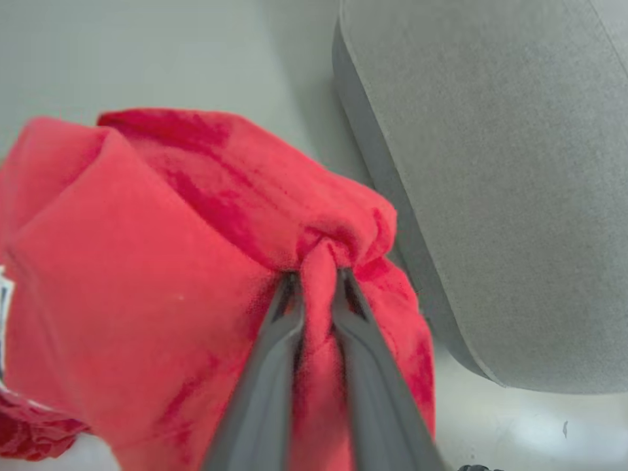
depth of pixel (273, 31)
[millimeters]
524
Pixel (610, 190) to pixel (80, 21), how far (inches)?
22.7
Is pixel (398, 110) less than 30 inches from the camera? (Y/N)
Y
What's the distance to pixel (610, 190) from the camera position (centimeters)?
25.3
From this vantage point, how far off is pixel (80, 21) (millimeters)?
375
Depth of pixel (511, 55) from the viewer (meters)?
0.281
